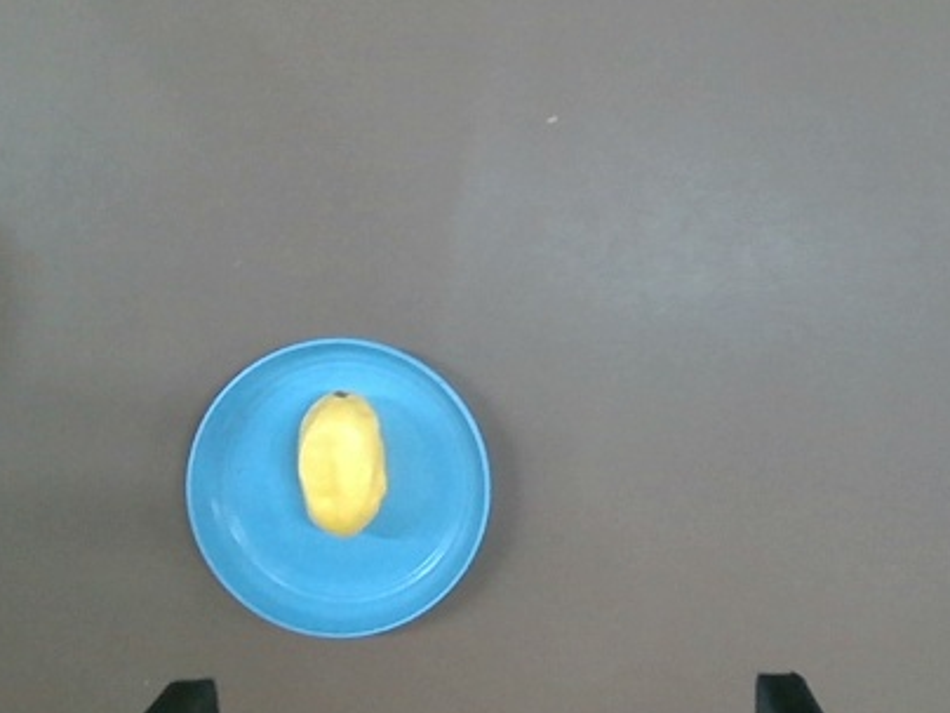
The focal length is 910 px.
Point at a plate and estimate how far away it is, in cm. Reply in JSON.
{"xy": [438, 500], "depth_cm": 61.3}
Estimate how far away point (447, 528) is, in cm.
61.2
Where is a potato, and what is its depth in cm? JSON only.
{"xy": [339, 467], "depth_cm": 55.5}
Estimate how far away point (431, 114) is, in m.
0.608
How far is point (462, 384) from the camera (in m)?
0.618
